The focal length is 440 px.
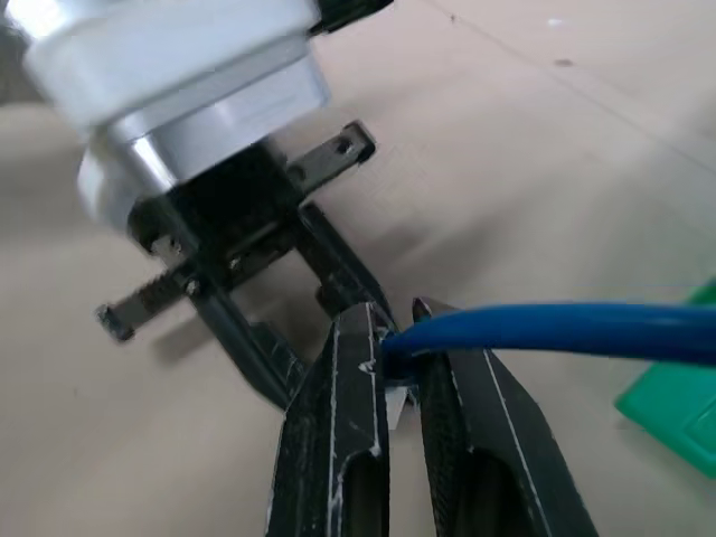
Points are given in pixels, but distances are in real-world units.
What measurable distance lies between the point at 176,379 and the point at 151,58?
0.11 m

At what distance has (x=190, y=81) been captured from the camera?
76 mm

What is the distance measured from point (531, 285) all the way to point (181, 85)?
0.14m

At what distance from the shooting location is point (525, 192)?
19.7cm

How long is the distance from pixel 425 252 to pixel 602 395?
0.262 feet

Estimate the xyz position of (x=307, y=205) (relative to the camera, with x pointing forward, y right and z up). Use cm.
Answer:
(14.7, -1.5, 2.1)

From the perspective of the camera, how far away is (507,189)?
19.9cm

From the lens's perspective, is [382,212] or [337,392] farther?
[382,212]

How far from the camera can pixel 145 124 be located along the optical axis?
0.07 metres

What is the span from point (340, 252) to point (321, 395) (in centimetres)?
8.3

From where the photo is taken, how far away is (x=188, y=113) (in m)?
0.08

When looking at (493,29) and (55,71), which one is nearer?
(55,71)

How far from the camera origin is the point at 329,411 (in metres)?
0.06

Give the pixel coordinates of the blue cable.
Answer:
(558,332)

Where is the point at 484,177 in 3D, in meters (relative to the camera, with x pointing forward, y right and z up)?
(0.203, 0.062, 0.043)

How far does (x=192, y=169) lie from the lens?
3.25 inches

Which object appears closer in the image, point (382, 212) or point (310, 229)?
point (310, 229)

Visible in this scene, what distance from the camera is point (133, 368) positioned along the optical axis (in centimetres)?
15.3
